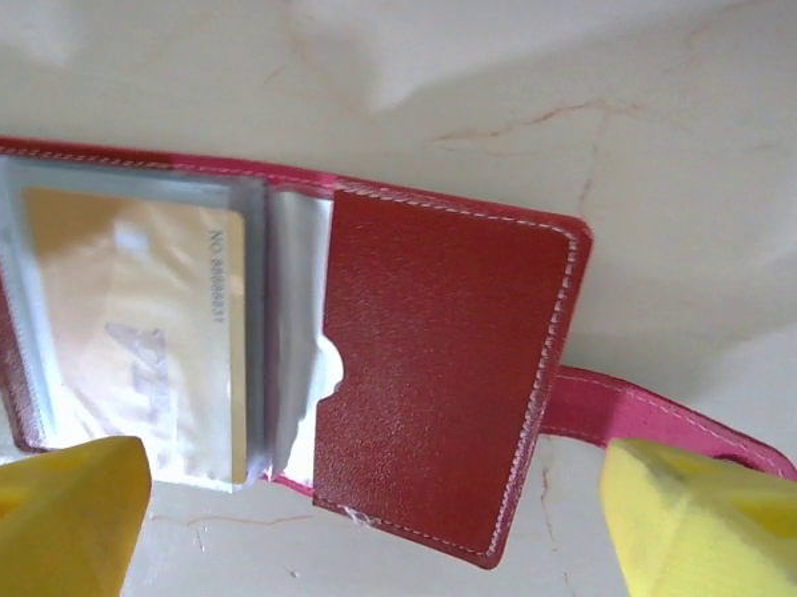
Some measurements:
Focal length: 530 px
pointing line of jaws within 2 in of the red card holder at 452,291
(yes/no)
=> Yes
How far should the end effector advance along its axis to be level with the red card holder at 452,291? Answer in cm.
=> 4.0
